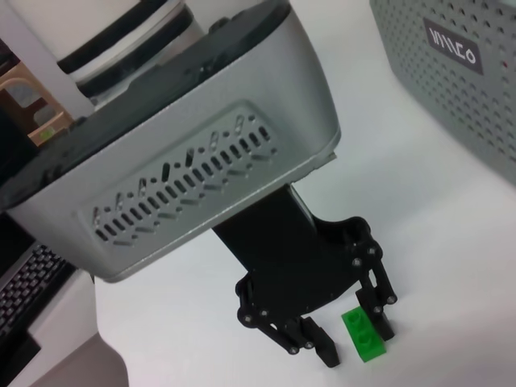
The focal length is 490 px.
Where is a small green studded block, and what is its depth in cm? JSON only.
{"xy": [368, 342], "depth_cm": 29.7}
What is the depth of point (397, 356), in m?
0.293
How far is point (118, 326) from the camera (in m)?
0.411
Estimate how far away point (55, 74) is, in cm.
69.6
